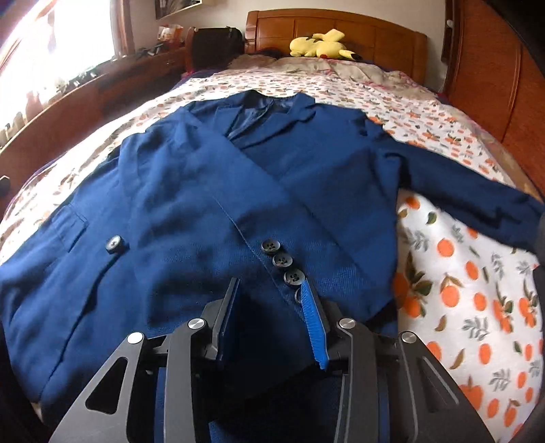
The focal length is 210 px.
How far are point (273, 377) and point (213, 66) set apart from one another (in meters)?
1.568

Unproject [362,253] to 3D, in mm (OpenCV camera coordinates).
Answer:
(70, 16, 152)

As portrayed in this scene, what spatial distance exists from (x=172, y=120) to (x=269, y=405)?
1.498 feet

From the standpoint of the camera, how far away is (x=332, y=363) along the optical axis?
6.4 cm

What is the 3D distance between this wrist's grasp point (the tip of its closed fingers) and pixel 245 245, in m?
0.041

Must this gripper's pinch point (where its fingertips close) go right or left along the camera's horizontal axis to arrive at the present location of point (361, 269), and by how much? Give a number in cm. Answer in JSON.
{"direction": "right", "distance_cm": 6.4}

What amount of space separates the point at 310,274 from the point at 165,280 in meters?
0.097

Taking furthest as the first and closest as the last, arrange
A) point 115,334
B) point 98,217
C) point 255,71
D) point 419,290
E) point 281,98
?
point 255,71, point 281,98, point 98,217, point 419,290, point 115,334

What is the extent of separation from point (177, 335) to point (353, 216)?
16.3 cm

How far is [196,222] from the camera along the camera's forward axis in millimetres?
169

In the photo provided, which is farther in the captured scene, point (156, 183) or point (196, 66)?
point (196, 66)

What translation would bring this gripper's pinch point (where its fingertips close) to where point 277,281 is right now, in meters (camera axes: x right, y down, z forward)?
(0.002, -0.004, 0.004)

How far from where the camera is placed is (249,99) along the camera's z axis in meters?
0.423

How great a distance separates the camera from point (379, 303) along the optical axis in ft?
0.387

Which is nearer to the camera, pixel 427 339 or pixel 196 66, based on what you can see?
pixel 427 339

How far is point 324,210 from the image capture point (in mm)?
179

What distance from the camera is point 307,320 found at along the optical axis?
0.325ft

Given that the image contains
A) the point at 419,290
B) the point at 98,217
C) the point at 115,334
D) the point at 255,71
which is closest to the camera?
the point at 115,334

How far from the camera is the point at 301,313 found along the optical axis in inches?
4.54

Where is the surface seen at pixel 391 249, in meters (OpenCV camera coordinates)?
(0.095, 0.014, 0.148)

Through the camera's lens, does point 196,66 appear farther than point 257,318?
Yes

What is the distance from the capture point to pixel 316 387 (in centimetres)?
9.6

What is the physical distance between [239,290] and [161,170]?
192 mm

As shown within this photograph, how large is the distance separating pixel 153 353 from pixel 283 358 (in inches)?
2.67

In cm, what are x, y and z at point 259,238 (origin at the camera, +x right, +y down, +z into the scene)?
(-1.0, 0.5, 15.9)

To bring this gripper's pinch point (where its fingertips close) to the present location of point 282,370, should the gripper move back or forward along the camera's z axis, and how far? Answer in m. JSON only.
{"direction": "back", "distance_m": 0.034}

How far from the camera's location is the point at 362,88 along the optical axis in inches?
23.79
